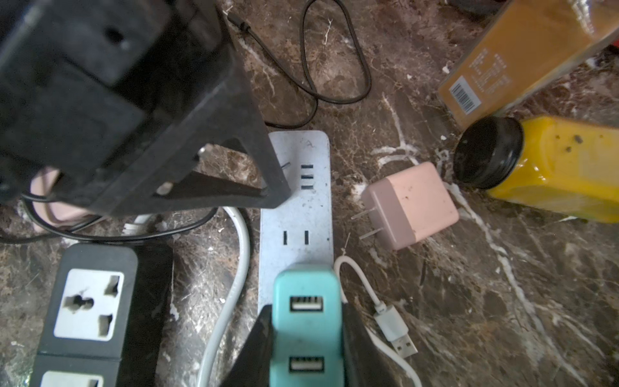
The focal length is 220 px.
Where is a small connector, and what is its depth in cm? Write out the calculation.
Position in the image: (394, 328)
Opposite edges: (380, 305), (410, 355)
Span in the image = sqrt((410 - 380)^2 + (355 - 305)^2) = 58 px
Physical span: about 3.7 cm
Distance from the camera = focal length * physical span / span in the image = 220 * 3.7 / 58 = 14.0 cm
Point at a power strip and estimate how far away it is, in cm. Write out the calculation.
Position in the image: (295, 226)
Opposite edges: (260, 221), (332, 223)
Span in the image = sqrt((332 - 260)^2 + (223 - 221)^2) = 72 px
Physical span: about 4.3 cm
Distance from the camera = focal length * physical span / span in the image = 220 * 4.3 / 72 = 13.1 cm
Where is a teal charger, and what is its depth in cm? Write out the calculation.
Position in the image: (306, 356)
Opposite edges: (272, 325), (342, 325)
Span in the image = 342 - 272 = 70 px
Physical span: about 2.5 cm
Distance from the camera = focal length * physical span / span in the image = 220 * 2.5 / 70 = 7.9 cm
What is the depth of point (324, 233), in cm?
13.0
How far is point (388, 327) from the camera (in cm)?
13.7
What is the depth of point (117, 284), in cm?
12.6
